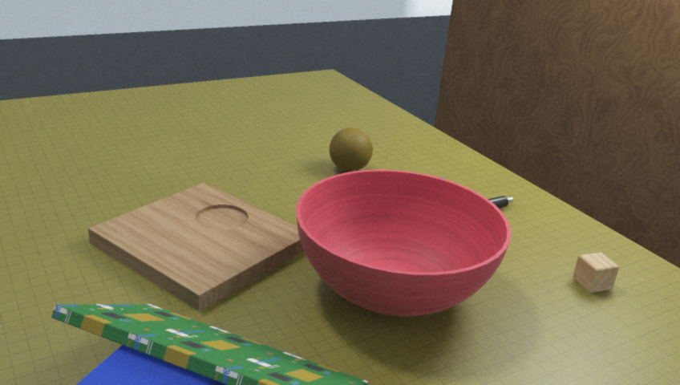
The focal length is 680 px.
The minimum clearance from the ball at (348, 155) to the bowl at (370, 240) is 13 centimeters.
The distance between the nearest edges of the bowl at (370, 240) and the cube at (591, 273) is 9 centimeters.
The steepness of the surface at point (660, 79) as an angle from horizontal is 90°.
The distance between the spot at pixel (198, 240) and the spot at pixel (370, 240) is 15 centimeters.
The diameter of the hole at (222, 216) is 5 centimeters.
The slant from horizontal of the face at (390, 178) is 83°.
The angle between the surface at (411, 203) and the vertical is 22°.
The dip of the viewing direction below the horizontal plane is 27°.
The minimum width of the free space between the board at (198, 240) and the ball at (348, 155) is 14 centimeters.
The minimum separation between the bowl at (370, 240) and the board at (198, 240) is 2 centimeters.
